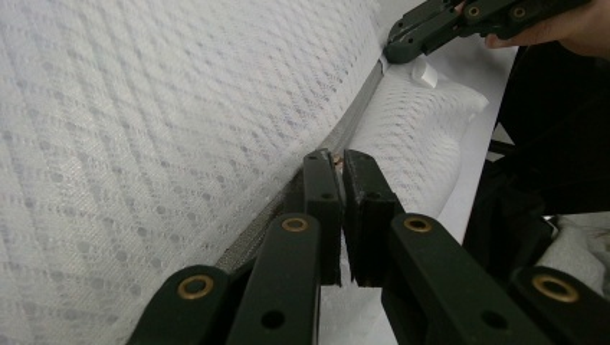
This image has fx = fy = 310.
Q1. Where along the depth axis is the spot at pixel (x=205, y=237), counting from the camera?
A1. About 11.4 cm from the camera.

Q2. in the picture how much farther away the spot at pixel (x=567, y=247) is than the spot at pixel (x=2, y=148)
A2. About 16.9 cm further away.

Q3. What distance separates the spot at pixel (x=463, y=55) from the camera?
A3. About 24.6 cm from the camera.

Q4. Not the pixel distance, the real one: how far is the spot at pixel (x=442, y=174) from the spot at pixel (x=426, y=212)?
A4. The distance is about 2.4 cm.

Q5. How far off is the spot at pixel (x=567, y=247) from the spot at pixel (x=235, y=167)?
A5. Somewhere around 29.2 cm.

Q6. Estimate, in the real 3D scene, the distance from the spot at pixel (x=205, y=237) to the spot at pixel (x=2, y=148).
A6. Somewhere around 6.6 cm.

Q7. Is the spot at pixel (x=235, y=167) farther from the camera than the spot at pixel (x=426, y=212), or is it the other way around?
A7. Looks like the spot at pixel (x=426, y=212).

